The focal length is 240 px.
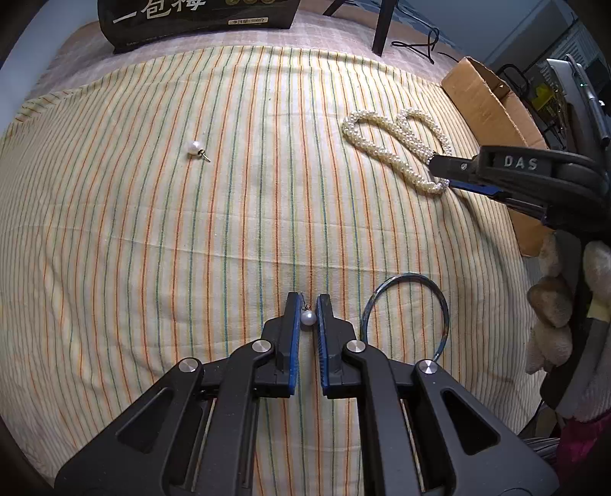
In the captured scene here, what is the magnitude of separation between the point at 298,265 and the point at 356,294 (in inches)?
1.48

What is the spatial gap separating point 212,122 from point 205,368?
0.15 metres

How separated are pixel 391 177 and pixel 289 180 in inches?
2.96

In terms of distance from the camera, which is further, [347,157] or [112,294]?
[347,157]

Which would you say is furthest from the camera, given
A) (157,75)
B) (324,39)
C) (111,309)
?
(324,39)

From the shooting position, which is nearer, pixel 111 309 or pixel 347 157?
pixel 111 309

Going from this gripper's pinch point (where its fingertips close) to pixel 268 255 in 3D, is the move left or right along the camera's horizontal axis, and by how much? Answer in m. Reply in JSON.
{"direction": "left", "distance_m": 0.020}

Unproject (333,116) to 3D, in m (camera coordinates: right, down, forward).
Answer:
(0.021, -0.096, 0.163)

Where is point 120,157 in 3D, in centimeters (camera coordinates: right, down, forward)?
(-12.7, -5.7, 11.6)

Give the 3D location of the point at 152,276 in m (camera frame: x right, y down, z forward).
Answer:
(-0.083, 0.019, 0.107)

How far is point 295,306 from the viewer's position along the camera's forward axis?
0.11 m

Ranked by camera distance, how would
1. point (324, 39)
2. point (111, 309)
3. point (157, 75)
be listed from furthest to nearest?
1. point (324, 39)
2. point (157, 75)
3. point (111, 309)

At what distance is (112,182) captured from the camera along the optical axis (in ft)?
0.36

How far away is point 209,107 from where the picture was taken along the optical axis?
14.2 cm

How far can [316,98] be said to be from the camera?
0.17m

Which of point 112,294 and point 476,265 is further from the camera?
point 476,265

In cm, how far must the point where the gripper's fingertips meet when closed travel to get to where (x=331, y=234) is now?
4.2

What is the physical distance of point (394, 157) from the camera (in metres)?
0.16

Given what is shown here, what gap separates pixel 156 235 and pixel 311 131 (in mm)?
122

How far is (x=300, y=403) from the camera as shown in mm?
108

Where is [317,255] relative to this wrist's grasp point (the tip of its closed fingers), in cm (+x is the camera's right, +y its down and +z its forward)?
(0.7, -2.7, 0.1)

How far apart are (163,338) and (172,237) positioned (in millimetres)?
56

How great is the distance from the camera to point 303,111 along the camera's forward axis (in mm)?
158

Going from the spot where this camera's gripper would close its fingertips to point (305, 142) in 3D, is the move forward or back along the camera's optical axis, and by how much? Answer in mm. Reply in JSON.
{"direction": "forward", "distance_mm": 20}

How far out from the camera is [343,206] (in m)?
0.14

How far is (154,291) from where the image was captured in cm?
10.5

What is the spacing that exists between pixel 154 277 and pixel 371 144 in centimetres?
16.5
